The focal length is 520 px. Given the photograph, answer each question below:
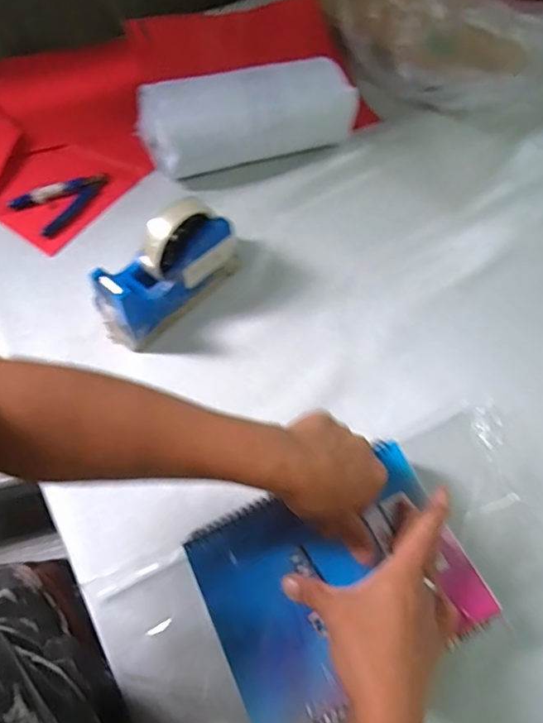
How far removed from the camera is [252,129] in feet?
2.017

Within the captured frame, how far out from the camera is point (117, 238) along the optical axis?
60.8 cm

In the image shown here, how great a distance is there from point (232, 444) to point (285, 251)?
1.111 feet

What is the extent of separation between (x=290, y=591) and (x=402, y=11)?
0.706 meters

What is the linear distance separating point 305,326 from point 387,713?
363mm

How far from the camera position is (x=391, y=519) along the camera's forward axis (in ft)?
1.393

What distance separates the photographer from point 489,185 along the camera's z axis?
68.1cm

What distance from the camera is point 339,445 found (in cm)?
37.4

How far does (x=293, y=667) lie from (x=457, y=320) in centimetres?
38.7

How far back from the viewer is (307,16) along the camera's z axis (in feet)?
2.390

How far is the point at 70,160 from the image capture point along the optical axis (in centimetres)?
65.6

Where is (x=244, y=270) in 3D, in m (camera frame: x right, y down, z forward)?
(-0.031, -0.105, 0.595)

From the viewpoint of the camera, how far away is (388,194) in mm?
658

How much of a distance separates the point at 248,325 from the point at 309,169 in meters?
0.240

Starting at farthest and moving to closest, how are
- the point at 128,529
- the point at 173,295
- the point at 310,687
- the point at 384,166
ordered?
the point at 384,166 > the point at 173,295 > the point at 128,529 > the point at 310,687

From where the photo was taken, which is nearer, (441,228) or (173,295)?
(173,295)

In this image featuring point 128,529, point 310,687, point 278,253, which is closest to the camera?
point 310,687

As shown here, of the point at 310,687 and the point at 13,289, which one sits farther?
the point at 13,289

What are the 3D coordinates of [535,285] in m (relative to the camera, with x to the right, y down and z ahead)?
(0.305, -0.088, 0.605)

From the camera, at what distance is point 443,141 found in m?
0.704

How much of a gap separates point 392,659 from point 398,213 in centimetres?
50.2

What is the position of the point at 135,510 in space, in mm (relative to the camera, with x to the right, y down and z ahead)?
(-125, 136, 476)

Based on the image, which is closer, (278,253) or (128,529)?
(128,529)
